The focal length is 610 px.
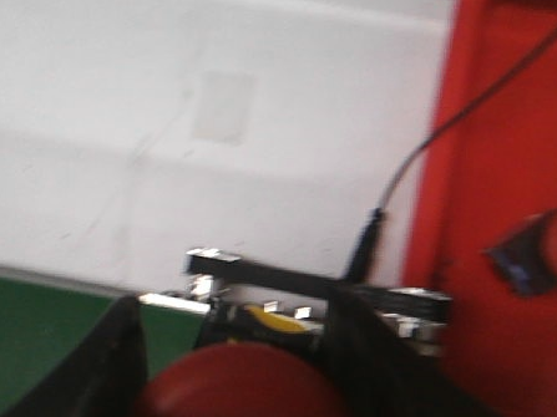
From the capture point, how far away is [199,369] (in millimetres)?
91

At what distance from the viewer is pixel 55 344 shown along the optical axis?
0.255 metres

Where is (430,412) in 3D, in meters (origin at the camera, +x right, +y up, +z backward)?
(0.018, -0.024, -0.078)

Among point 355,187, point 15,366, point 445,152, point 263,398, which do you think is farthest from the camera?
point 355,187

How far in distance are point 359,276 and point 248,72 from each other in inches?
5.10

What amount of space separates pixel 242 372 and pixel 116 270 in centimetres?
25.0

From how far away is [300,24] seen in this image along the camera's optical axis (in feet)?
1.154

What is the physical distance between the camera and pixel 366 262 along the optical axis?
1.062 ft

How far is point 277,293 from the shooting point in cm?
28.5

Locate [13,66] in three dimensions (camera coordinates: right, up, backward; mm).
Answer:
(-156, 83, -347)

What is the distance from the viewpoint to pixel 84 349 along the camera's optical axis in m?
0.093

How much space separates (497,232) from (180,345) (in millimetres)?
178

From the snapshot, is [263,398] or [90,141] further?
[90,141]

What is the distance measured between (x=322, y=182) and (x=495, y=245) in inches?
3.61

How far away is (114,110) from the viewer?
0.343 m

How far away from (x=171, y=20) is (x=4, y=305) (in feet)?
0.614

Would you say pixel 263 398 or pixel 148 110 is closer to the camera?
pixel 263 398

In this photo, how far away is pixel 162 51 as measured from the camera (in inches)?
13.75

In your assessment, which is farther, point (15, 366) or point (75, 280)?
point (75, 280)

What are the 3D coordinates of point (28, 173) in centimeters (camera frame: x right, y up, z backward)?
(-14.0, 1.9, -33.5)

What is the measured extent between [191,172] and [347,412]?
0.830 ft

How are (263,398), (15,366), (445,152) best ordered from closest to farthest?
(263,398) → (15,366) → (445,152)

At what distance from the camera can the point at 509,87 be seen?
34.6 cm
